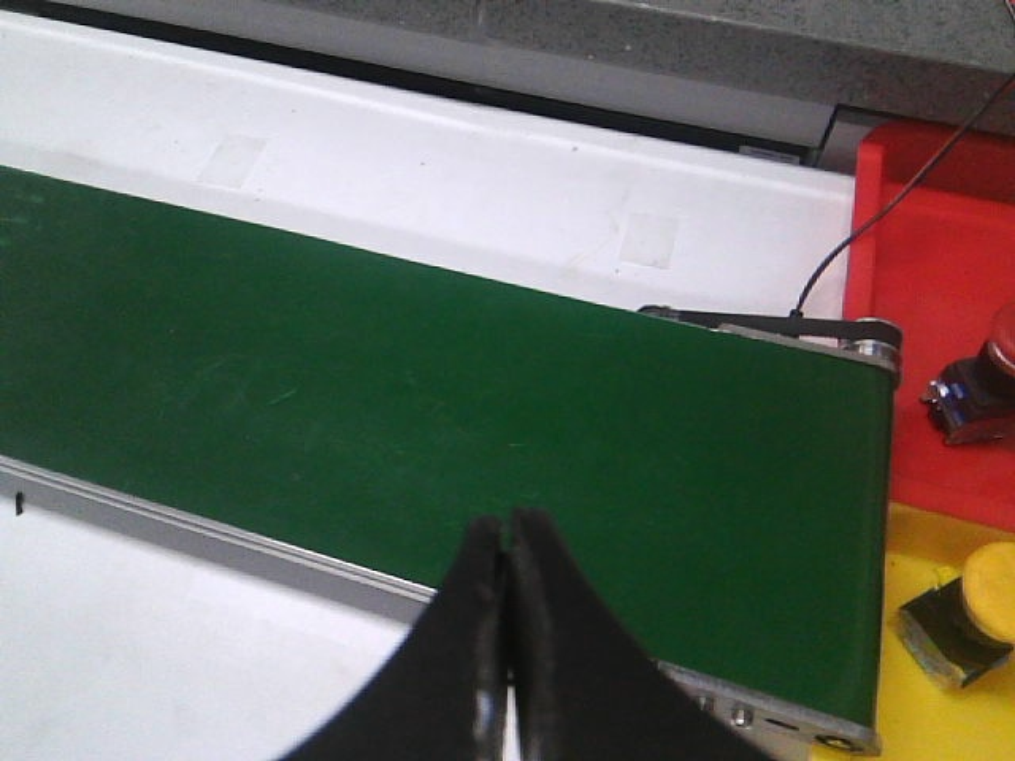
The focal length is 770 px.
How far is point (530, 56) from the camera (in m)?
0.497
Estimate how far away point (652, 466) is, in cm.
31.6
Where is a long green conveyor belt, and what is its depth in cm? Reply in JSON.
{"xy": [314, 395], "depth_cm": 33.9}
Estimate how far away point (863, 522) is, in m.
0.300
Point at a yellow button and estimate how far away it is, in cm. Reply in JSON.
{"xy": [988, 577], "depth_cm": 28.2}
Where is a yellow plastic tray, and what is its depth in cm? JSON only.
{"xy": [928, 722], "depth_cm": 32.3}
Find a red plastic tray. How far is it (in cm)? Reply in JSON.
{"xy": [931, 270], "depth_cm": 44.6}
